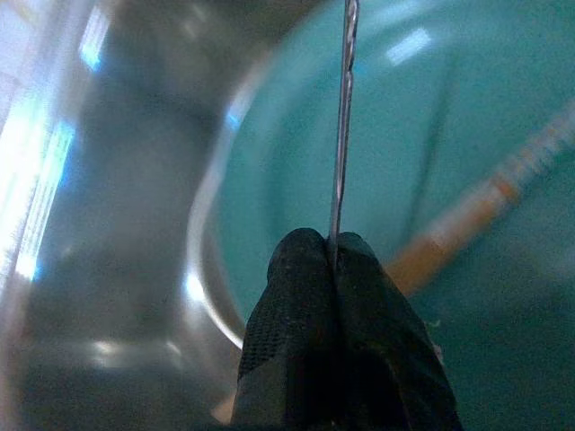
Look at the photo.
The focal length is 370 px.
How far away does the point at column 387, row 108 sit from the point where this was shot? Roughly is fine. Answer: about 18 cm
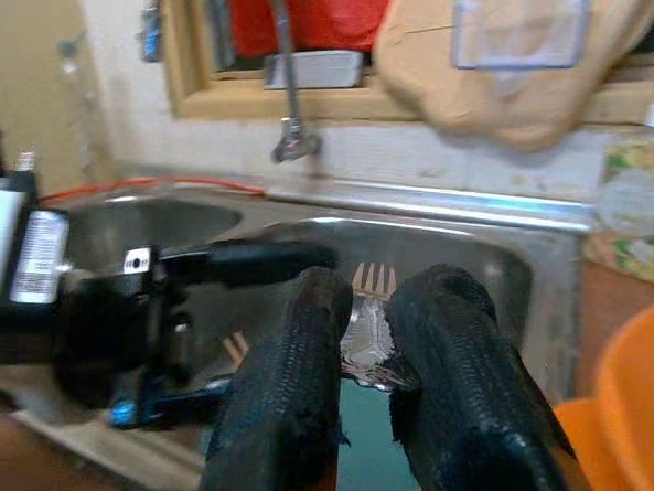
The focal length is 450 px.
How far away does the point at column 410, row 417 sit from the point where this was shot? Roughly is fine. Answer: about 7 cm
